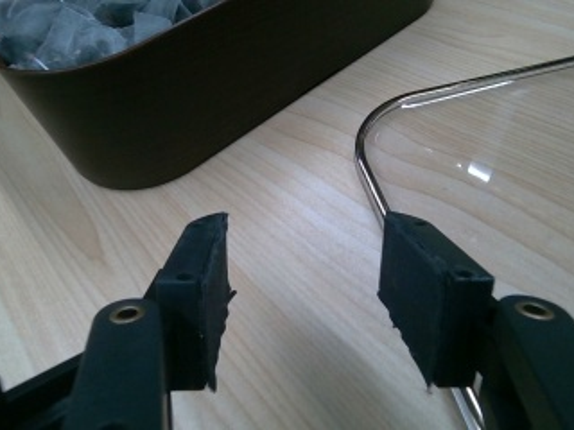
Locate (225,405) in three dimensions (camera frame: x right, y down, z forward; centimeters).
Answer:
(-1.9, 6.0, 12.1)

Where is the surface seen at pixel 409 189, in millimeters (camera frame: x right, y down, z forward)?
(50, -11, 162)

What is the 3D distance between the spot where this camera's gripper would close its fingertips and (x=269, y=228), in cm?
4.7

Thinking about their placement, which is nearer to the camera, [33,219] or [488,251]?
[488,251]

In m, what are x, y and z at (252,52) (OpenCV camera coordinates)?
(-0.015, -0.069, 0.165)

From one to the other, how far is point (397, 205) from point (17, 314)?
0.510ft

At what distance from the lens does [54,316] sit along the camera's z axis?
145mm

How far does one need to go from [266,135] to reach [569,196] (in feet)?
0.421

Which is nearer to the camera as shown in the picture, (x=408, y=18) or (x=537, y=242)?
(x=537, y=242)

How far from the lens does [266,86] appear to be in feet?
0.599

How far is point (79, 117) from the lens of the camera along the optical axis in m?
0.143

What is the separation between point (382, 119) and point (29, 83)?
5.81 inches

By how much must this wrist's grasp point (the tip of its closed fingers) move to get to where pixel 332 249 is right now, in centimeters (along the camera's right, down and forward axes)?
(1.3, 0.7, 3.7)

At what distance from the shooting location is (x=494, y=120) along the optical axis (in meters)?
0.181

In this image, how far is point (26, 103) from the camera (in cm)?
14.8

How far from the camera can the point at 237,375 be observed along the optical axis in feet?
0.412

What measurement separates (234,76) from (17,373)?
140 mm

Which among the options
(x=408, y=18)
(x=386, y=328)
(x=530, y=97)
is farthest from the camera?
(x=408, y=18)

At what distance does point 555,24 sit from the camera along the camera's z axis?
0.721 ft

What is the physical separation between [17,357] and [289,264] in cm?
10.4

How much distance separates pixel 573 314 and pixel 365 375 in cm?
6.9

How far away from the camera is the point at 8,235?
17.0cm

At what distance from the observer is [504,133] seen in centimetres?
17.5

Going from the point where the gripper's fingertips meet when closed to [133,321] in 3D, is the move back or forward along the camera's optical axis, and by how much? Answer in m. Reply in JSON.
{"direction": "back", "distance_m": 0.049}

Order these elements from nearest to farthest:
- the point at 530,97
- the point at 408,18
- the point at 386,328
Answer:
the point at 386,328 < the point at 530,97 < the point at 408,18

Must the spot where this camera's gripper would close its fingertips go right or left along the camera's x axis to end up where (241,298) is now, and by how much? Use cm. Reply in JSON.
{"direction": "left", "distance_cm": 2.1}
